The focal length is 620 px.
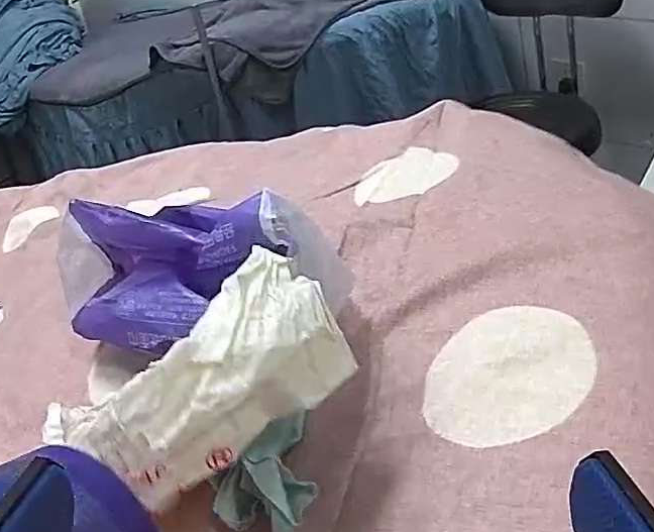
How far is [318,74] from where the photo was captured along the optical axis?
3.242ft

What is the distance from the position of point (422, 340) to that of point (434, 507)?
3.25 inches

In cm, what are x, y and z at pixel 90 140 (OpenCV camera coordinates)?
(-61.2, -32.9, 151.2)

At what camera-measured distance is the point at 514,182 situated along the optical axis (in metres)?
0.346

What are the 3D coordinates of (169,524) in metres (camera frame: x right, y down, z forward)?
(-0.075, 0.122, 0.270)

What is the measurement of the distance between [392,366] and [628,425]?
0.343 feet

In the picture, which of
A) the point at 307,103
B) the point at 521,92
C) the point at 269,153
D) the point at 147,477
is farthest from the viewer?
the point at 521,92

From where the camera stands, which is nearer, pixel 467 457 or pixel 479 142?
pixel 467 457

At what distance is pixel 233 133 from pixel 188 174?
1.913ft

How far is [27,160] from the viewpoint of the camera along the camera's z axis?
76.82 inches

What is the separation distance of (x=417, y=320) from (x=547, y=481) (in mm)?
103

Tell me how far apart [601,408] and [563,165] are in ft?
0.655

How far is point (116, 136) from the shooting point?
1402mm

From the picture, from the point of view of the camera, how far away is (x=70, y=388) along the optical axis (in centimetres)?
32.6

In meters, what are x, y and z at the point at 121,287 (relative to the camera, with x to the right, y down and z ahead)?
(-0.109, 0.011, 0.317)

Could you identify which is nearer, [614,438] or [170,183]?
[614,438]

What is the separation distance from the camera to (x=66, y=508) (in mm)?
105

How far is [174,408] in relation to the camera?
0.619ft

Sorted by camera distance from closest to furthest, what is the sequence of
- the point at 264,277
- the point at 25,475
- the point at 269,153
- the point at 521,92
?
the point at 25,475, the point at 264,277, the point at 269,153, the point at 521,92

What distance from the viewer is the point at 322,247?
269 mm

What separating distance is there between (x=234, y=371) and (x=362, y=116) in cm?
90.4

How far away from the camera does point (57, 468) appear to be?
0.103 metres
